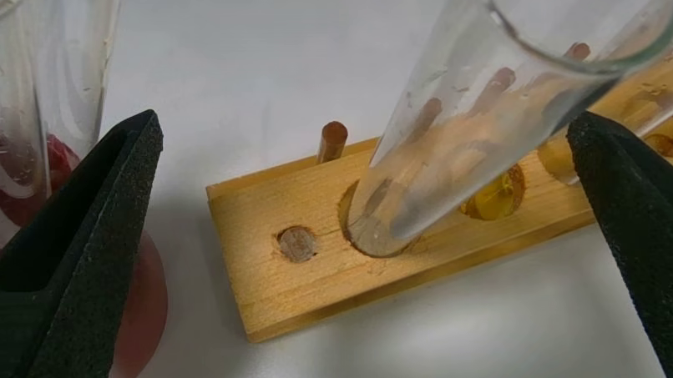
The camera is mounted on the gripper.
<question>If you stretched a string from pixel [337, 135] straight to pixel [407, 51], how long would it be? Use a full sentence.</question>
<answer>distance from pixel [337, 135] to pixel [407, 51] is roughly 0.114 meters</answer>
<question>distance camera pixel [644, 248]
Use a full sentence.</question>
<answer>Measured from the camera, pixel [644, 248] is 0.096 meters away.</answer>
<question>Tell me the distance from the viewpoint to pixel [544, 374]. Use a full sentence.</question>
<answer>From where the picture was taken, pixel [544, 374] is about 0.218 meters away.</answer>
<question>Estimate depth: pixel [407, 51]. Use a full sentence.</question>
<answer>Pixel [407, 51] is at a depth of 0.257 meters.</answer>
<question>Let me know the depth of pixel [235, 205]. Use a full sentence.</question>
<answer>In this image, the depth of pixel [235, 205] is roughly 0.136 meters.</answer>
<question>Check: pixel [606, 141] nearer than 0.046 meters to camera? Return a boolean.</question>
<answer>False</answer>
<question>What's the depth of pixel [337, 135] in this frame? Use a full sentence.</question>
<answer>Measured from the camera, pixel [337, 135] is 0.161 meters away.</answer>
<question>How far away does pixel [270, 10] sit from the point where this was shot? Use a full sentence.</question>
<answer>Measured from the camera, pixel [270, 10] is 0.258 meters away.</answer>
